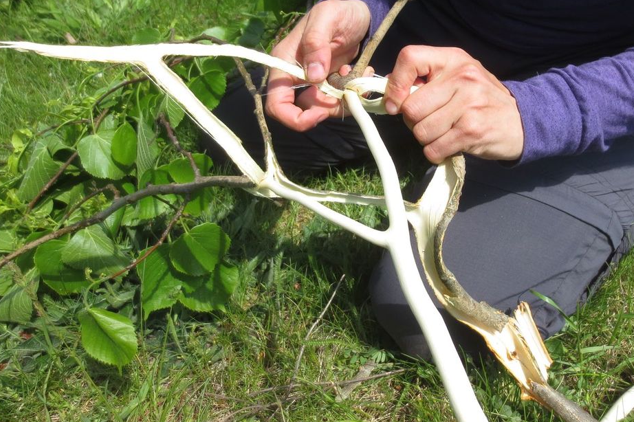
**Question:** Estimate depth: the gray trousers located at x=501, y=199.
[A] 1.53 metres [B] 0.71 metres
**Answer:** B

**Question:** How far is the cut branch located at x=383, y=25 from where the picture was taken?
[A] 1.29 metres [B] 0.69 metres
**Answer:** B

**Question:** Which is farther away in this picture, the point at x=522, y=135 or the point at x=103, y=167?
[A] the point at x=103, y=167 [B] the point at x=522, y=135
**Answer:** A

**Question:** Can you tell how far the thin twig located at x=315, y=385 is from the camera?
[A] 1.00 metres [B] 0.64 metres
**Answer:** B

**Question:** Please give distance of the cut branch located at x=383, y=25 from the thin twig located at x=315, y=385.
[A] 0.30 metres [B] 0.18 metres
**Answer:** A

